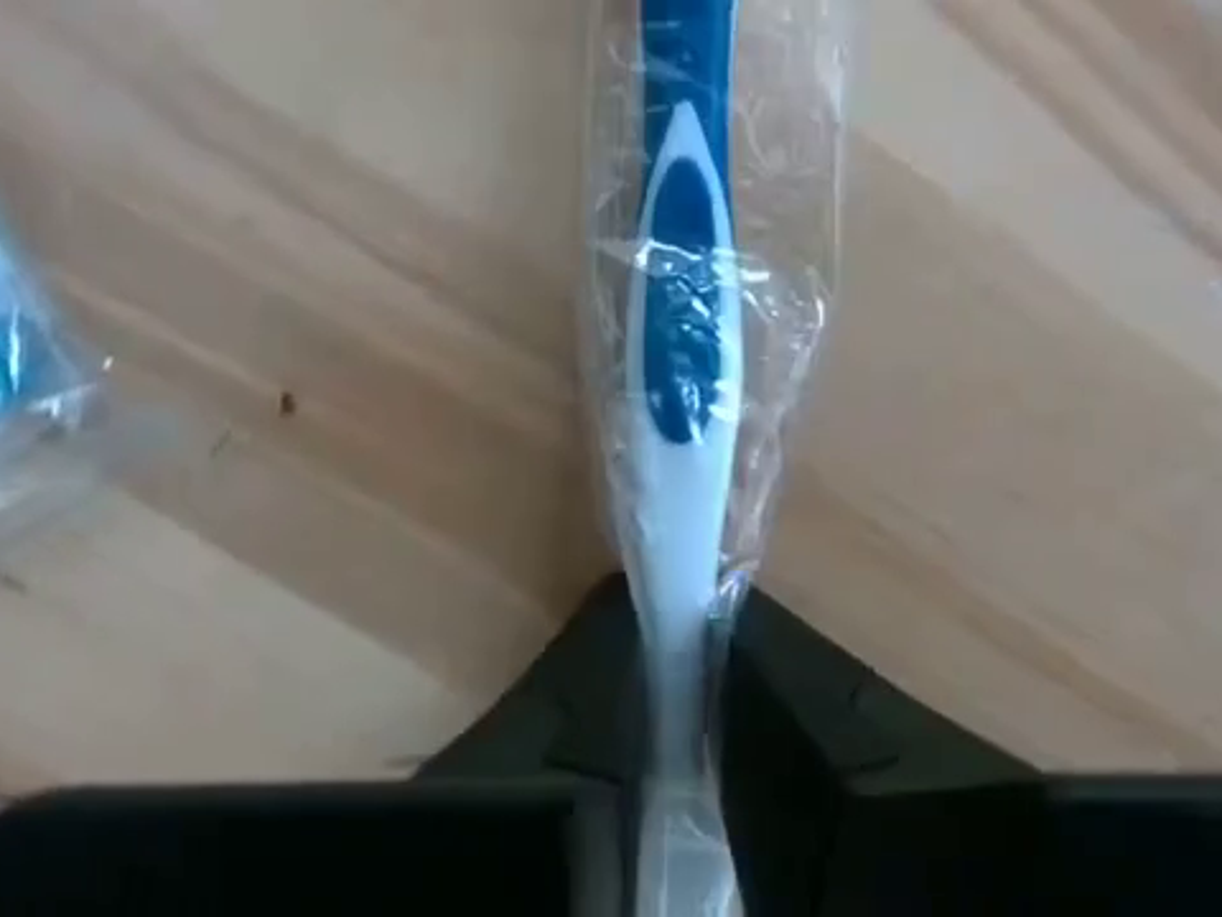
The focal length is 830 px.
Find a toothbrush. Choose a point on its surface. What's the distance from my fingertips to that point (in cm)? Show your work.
Where the fingertips would meet: at (682, 597), depth ≈ 10.9 cm
Toothbrush: at (683, 322), depth ≈ 8.8 cm
Ahead = object depth - fingertip depth = 8.8 - 10.9 = -2.1 cm
Right of the fingertips ≈ -0.2 cm
Down from the fingertips ≈ -3.3 cm
Distance = √(ahead² + right² + down²) = √((-2.1)² + (-0.2)² + (-3.3)²) = 3.9 cm
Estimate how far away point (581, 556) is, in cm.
10.7
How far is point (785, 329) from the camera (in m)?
0.097
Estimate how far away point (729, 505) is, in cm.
9.5
